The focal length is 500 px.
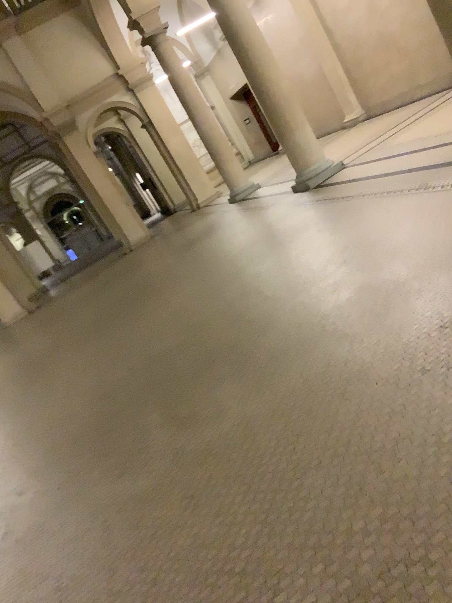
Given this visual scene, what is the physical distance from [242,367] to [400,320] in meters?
1.12

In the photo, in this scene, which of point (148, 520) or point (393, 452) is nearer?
point (393, 452)

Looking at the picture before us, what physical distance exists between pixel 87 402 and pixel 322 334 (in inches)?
97.8

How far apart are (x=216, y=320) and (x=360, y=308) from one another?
5.65 ft

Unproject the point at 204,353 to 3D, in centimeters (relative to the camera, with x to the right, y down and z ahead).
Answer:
(-16, 47, 409)

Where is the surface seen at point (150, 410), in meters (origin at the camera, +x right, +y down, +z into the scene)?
(-0.54, 0.84, 3.66)

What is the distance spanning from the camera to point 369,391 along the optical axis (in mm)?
2406

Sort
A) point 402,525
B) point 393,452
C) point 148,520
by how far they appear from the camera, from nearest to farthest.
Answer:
1. point 402,525
2. point 393,452
3. point 148,520

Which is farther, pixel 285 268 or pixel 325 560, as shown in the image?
pixel 285 268

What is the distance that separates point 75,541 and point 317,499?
138 centimetres

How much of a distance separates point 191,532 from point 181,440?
2.71ft

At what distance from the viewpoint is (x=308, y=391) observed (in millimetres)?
2709

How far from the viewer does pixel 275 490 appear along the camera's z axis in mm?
2135

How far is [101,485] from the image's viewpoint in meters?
3.00

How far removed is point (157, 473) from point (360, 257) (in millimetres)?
2414

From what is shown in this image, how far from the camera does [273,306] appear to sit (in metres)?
4.20

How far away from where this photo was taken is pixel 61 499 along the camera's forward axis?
310 cm

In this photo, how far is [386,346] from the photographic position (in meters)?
2.68

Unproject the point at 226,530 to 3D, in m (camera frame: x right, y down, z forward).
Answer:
(0.01, 0.97, 2.07)

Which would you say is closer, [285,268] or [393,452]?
[393,452]

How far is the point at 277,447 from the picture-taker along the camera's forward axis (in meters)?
2.39

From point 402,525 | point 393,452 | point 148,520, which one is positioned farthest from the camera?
point 148,520

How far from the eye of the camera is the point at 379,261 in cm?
383
